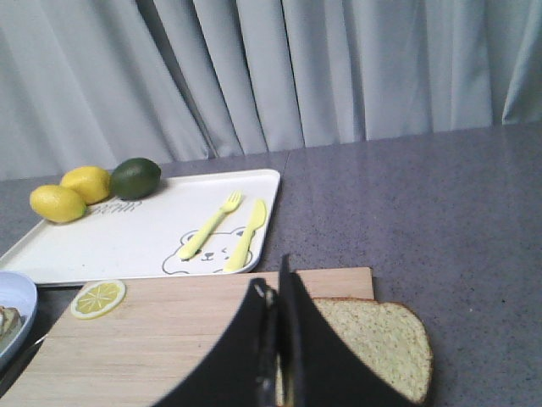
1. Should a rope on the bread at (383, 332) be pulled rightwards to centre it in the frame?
no
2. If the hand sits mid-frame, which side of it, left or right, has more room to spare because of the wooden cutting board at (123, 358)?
right
